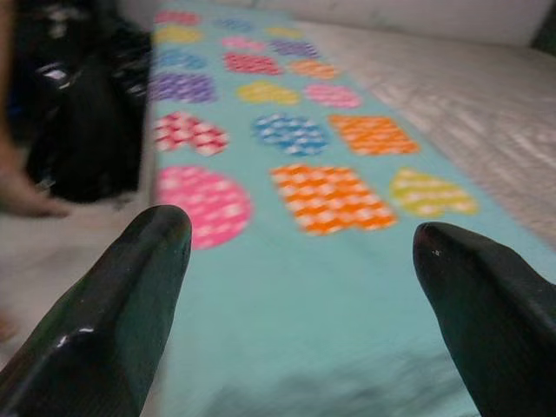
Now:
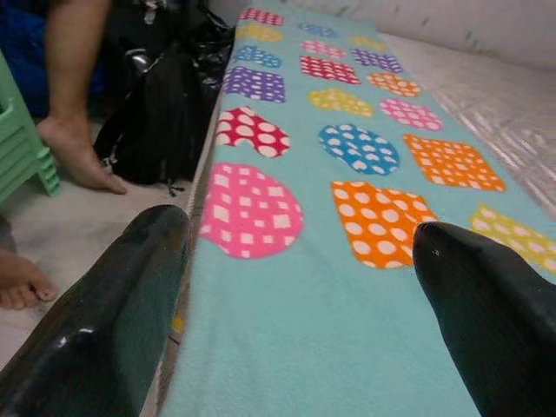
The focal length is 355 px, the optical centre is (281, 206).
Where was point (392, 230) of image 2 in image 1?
[329, 201]
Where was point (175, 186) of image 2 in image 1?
[121, 198]
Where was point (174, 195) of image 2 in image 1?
[120, 209]
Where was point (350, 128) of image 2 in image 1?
[279, 116]
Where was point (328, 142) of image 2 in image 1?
[262, 132]
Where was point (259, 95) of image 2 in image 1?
[188, 99]
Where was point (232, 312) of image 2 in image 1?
[203, 294]
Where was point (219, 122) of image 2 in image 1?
[155, 130]
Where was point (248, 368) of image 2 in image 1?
[226, 336]
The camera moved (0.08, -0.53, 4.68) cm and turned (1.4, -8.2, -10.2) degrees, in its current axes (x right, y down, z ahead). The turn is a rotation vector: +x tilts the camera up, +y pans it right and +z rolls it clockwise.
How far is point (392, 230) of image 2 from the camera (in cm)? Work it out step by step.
Match in image 1: (329, 201)
Lens distortion: small
Corrected for the turn = (329, 201) rotated by (-1.4, 8.2, 10.2) degrees = (381, 223)
Disparity in x = 381 - 392 = -11 px
Pixels from centre = 381 - 281 = 100 px
Depth = (focal length × move right - pixels from centre × move ahead) / disparity = (355 × 0.08 - 100 × 4.68) / (-11) = (28.4 - 468) / (-11) = -439.6 / (-11) = 40.0 cm
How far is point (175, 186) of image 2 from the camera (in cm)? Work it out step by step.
Match in image 1: (121, 198)
Lens distortion: small
Corrected for the turn = (121, 198) rotated by (-1.4, 8.2, 10.2) degrees = (182, 184)
Disparity in x = 182 - 175 = 7 px, too small to triangulate
Depth by eye ≈ 100.2 cm
